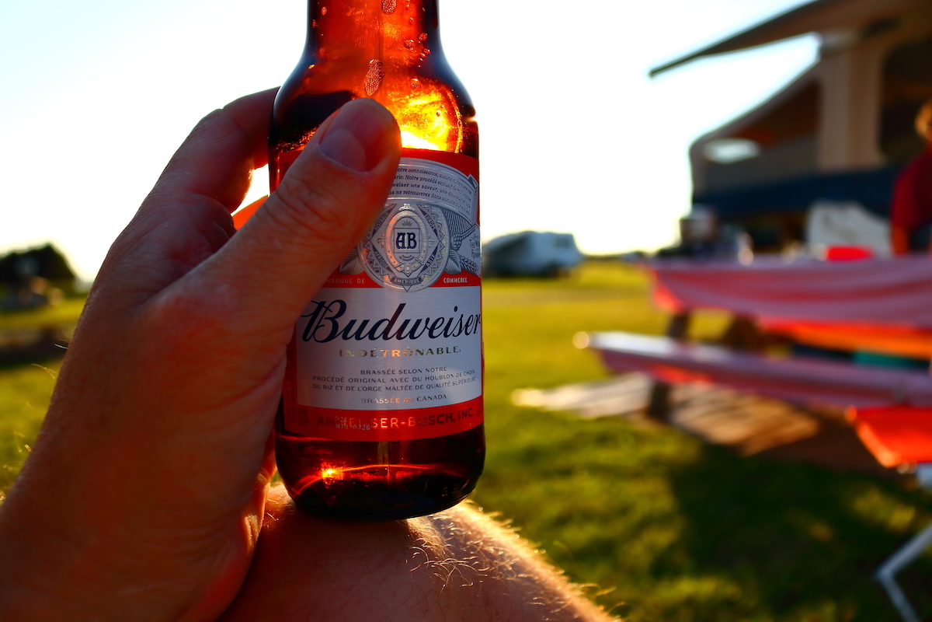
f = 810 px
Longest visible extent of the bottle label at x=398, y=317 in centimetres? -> 9.2
